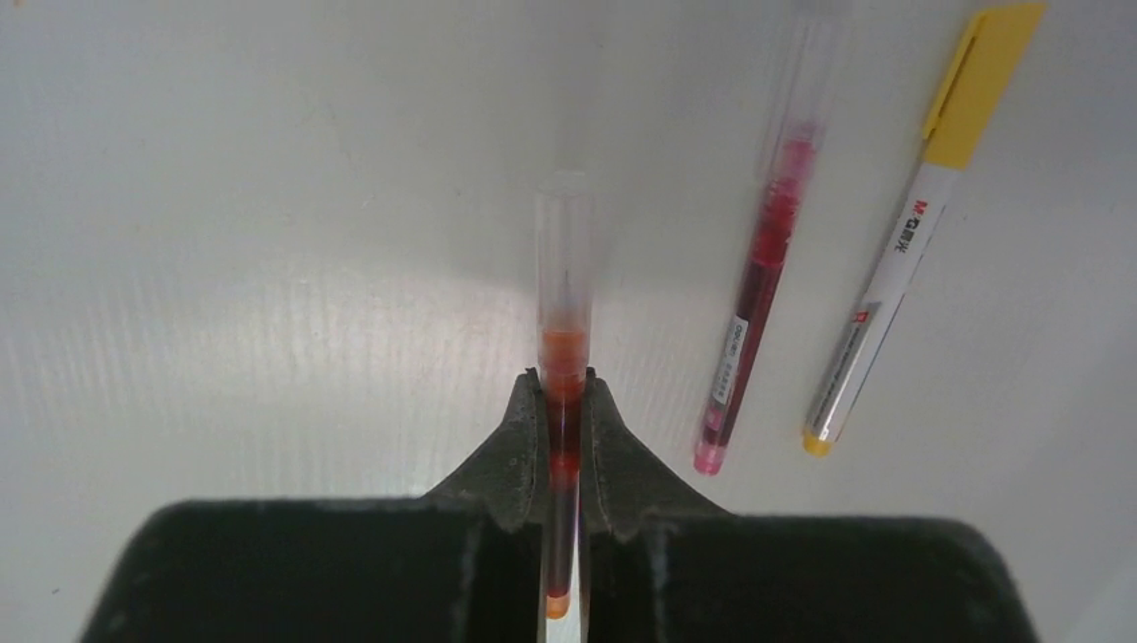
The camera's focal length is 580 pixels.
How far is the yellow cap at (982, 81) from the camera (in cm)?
15.3
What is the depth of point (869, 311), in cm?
18.2
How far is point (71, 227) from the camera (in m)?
0.155
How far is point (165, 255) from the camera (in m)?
0.160
